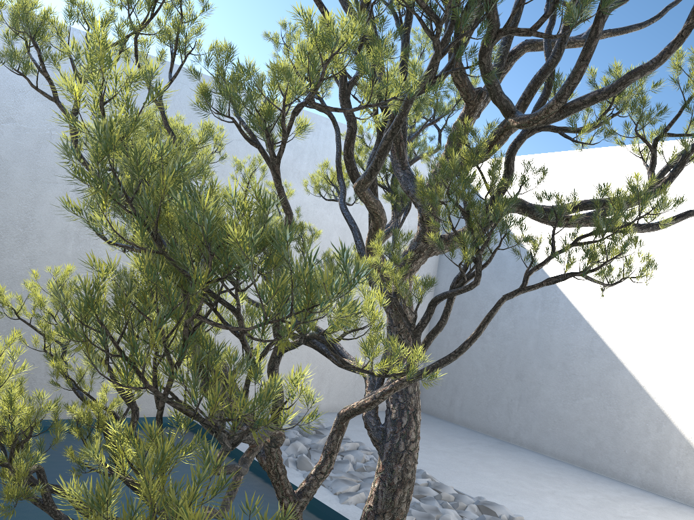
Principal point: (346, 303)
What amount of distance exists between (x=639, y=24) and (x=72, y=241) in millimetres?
3728

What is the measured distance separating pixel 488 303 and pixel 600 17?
4797 millimetres

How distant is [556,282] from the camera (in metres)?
1.70

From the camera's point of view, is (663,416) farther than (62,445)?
Yes

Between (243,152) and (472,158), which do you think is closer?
(472,158)

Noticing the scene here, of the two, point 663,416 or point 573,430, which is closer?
point 663,416

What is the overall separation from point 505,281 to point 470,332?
65cm

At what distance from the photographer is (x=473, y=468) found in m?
4.60

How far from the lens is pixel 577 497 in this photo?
4215 millimetres

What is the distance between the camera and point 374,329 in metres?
1.33

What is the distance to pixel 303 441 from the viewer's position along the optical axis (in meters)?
4.63

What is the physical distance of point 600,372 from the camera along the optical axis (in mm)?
5035

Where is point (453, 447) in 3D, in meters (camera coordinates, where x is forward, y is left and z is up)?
(5.15, -0.91, -1.24)

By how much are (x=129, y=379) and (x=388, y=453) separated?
5.35 ft

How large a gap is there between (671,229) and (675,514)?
212cm

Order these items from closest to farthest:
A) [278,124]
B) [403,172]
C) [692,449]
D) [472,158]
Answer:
[278,124]
[472,158]
[403,172]
[692,449]

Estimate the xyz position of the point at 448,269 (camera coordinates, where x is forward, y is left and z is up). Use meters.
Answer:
(6.46, -1.10, 0.37)

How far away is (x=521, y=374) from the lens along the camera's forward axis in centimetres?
563

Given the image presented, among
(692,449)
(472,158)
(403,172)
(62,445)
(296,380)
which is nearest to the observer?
(296,380)

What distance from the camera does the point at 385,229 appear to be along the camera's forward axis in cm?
269

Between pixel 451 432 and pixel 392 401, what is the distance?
360cm

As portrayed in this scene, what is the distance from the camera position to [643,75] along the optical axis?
1384 millimetres

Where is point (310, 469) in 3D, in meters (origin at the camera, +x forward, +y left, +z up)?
(3.99, 0.24, -1.11)
